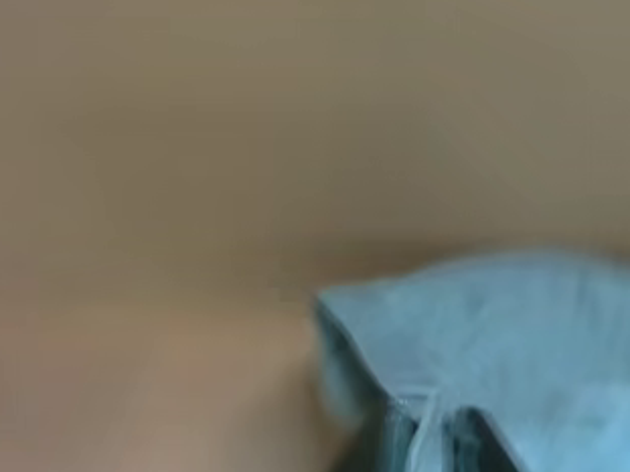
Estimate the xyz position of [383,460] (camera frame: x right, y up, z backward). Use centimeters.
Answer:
(0.8, -2.6, -7.8)

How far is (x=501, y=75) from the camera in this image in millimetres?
428

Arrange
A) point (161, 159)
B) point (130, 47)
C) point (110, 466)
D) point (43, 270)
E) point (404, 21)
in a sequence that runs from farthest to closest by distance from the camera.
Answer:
point (43, 270)
point (110, 466)
point (161, 159)
point (130, 47)
point (404, 21)

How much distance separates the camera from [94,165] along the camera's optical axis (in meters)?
0.542

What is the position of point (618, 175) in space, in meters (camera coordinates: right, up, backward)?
(0.246, 0.049, -0.499)

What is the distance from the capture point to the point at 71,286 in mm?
699

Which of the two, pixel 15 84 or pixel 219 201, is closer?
pixel 15 84

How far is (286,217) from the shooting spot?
0.578 meters

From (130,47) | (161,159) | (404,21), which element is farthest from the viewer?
(161,159)

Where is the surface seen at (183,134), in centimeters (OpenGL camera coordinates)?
(-9.4, 7.5, -50.4)

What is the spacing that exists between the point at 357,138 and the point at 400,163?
4.2 cm

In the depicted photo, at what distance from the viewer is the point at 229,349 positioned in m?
0.685

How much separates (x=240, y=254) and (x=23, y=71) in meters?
0.241

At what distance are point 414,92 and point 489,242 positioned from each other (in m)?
0.198

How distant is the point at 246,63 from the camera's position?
442mm

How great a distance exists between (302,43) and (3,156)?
0.263 metres

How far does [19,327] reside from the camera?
2.296ft

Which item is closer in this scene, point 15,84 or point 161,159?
point 15,84

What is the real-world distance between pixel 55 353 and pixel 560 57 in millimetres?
537

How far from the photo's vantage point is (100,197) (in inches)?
22.68

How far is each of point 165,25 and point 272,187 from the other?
0.542ft

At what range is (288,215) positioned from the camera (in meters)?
0.577

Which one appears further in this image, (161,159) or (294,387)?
(294,387)
